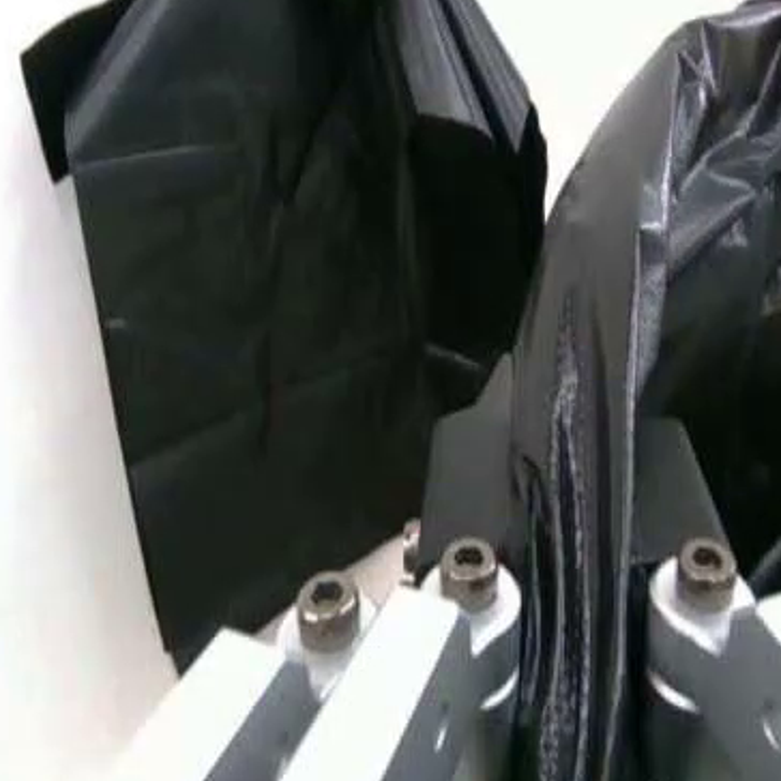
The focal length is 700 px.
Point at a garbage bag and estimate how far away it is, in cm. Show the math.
Pixel: (290, 123)
Edge pixels: (97, 298), (542, 189)
Apparent size = sqrt((542 - 97)^2 + (298 - 189)^2) = 458 px
Actual size: about 24.8 cm
Depth = focal length * actual size / apparent size = 700 * 24.8 / 458 = 37.9 cm
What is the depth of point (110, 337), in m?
0.368
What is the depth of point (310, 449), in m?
0.461
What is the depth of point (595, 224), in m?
0.117
